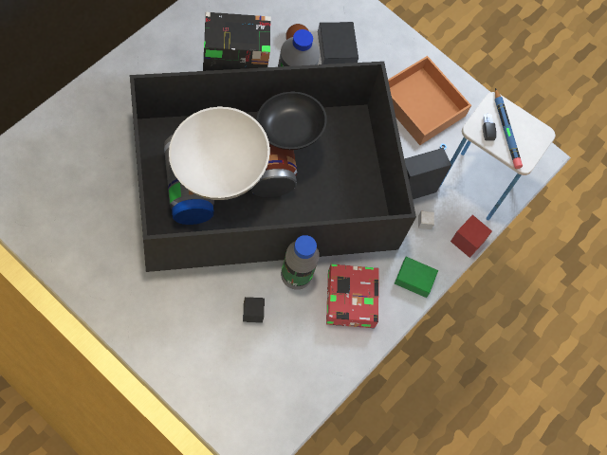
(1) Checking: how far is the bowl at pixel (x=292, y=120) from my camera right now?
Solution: About 144 cm
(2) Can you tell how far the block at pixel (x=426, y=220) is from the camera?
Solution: About 147 cm
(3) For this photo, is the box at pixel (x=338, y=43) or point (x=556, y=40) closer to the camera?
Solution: The box at pixel (x=338, y=43)
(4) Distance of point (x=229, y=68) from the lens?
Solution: About 143 cm
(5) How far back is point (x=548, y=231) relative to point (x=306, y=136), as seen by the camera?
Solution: About 86 cm
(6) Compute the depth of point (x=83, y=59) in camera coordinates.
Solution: About 174 cm
